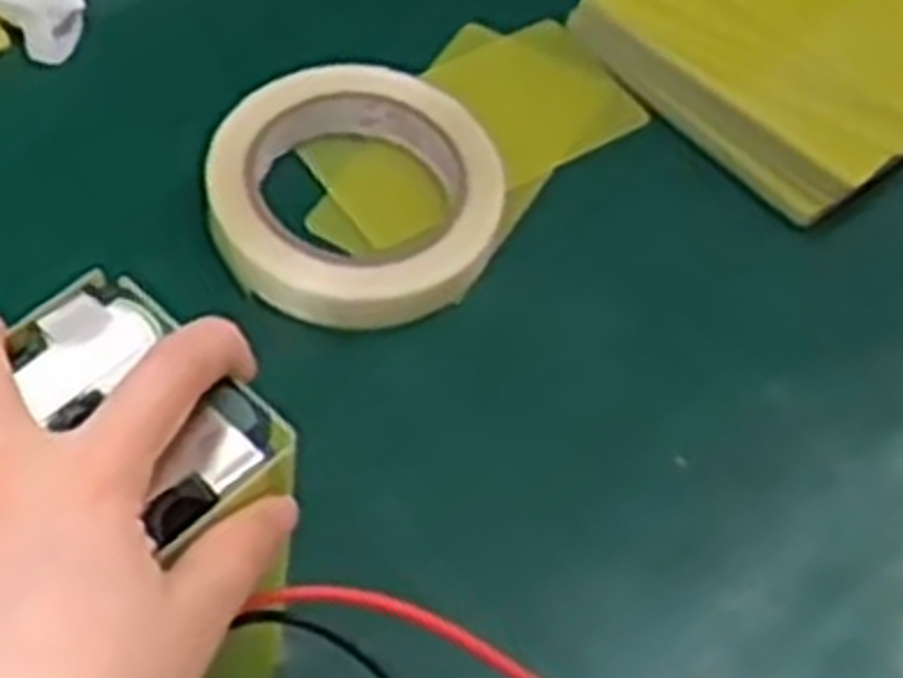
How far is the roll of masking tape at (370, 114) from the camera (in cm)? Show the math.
Edges: (205, 197), (507, 197)
Actual size ≈ 11.6 cm
Size in the image = 507 − 205 = 302 px
Focal length ≈ 1560 px
Distance = focal length × actual size / size in the image = 1560 × 11.6 / 302 = 59.9 cm
